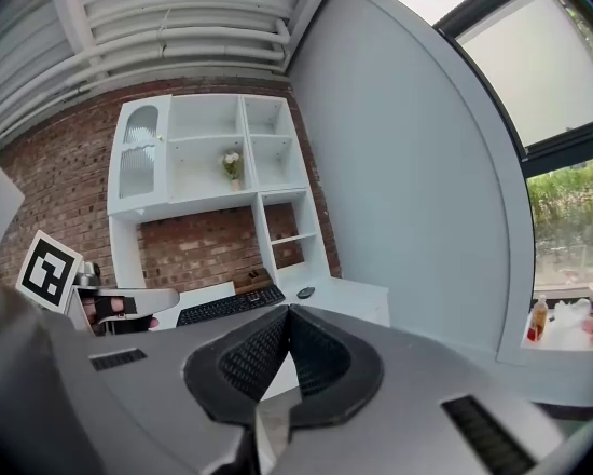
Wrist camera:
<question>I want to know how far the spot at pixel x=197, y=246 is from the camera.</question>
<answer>Approx. 89 centimeters</answer>
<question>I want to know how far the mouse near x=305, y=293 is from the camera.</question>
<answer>Approx. 66 centimeters</answer>
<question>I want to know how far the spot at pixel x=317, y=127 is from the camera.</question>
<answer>Approx. 114 centimeters</answer>
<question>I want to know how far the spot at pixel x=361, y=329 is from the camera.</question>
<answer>Approx. 7 centimeters</answer>
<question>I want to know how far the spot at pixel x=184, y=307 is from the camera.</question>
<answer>Approx. 76 centimeters</answer>
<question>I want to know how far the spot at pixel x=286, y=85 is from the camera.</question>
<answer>Approx. 126 centimeters</answer>
